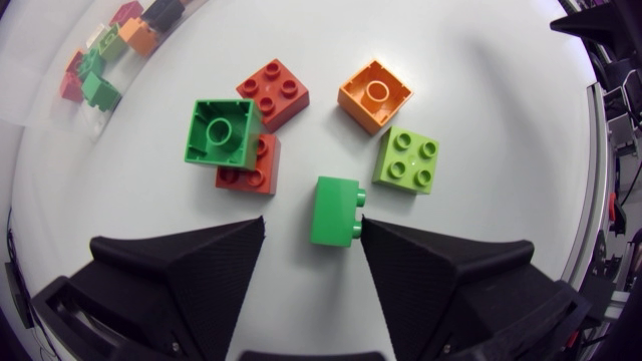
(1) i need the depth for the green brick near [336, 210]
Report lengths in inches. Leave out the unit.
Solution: 4.0
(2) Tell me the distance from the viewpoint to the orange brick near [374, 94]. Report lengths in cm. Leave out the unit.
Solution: 13.0
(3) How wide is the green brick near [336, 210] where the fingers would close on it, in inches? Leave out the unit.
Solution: 0.8
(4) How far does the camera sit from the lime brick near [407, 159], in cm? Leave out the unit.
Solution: 11.7
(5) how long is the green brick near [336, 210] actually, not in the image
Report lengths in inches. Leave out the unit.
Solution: 1.3
